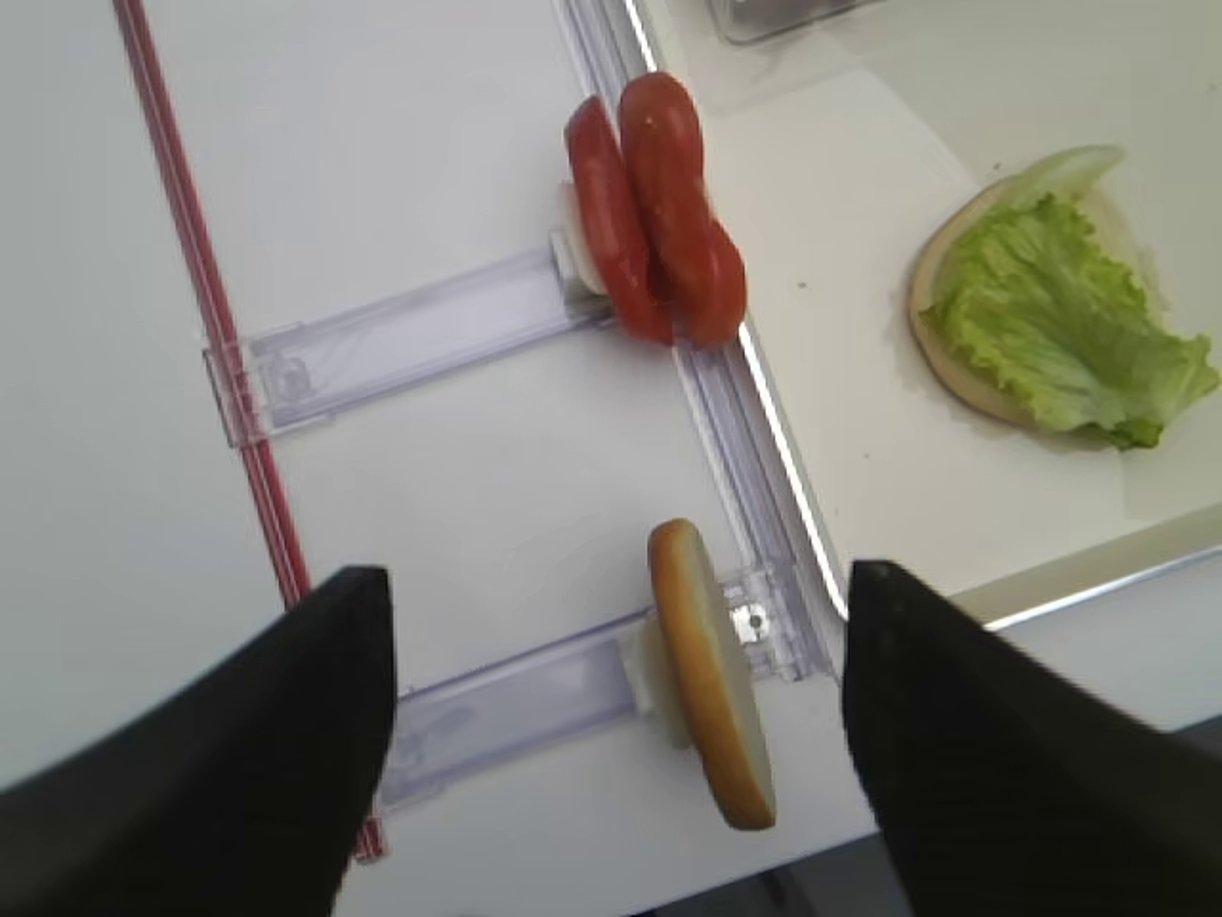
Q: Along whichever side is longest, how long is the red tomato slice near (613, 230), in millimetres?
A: 77 millimetres.
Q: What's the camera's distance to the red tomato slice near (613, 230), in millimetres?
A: 293 millimetres.
